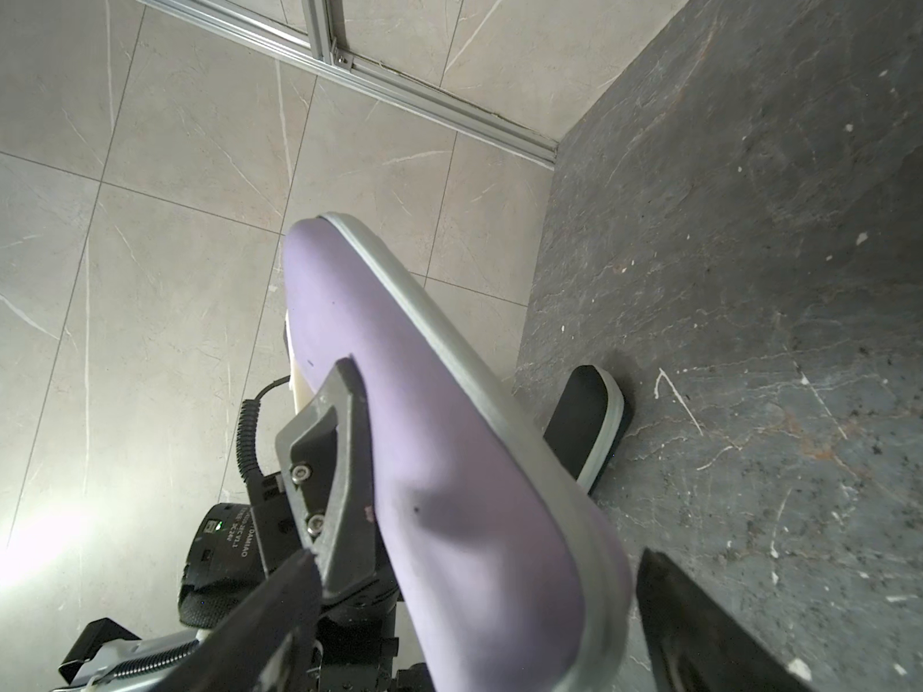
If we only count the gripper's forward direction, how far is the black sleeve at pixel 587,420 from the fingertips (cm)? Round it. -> 24 cm more.
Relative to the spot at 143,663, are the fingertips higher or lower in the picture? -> In the picture, the fingertips appear higher than the spot at 143,663.
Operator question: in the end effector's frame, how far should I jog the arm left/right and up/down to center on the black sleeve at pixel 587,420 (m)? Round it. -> Go 0.10 m right and 0.14 m down.
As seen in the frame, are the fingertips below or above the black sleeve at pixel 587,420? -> The fingertips appear below the black sleeve at pixel 587,420 in the frame.
